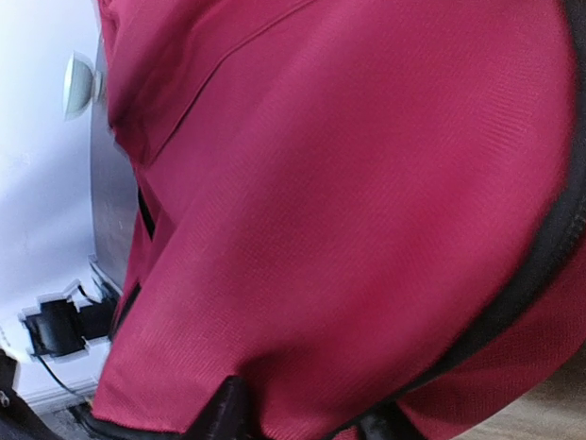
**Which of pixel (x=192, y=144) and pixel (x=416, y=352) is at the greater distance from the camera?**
The more distant is pixel (x=192, y=144).

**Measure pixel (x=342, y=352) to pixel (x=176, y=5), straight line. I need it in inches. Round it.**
That's roughly 6 in.

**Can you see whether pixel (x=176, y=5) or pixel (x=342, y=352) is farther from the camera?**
Farther: pixel (x=176, y=5)

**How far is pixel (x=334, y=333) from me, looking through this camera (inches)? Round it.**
The camera is 3 in from pixel (x=334, y=333).

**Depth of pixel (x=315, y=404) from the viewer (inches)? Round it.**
Roughly 3 in from the viewpoint.

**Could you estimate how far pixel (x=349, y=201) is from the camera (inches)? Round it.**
Estimated at 3 in.

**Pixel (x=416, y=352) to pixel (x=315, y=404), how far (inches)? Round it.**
Best guess: 1 in.

